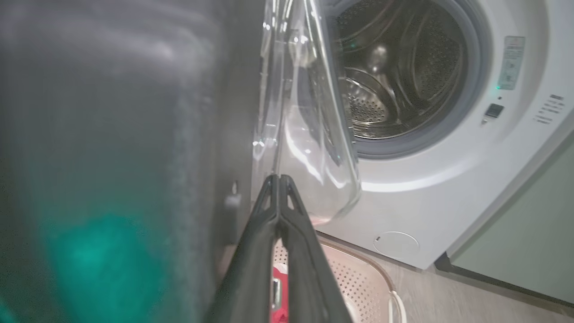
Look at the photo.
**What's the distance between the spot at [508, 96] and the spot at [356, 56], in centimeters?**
25.6 centimeters

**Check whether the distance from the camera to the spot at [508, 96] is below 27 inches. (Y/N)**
Y

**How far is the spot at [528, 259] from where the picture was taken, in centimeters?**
47.2 centimeters

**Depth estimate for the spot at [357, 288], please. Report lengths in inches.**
19.7 inches

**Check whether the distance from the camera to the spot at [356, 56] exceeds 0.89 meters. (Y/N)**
N

